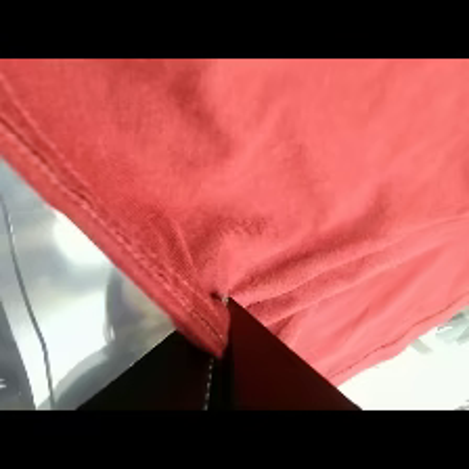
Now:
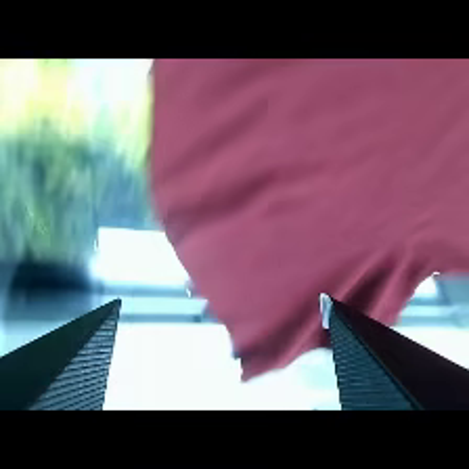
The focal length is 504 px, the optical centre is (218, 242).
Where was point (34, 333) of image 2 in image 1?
out of view
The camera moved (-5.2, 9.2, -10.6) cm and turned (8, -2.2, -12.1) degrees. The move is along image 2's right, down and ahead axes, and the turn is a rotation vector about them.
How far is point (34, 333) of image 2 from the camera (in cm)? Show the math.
In image 1: out of view, so can't triangulate
Estimated depth: about 35.4 cm
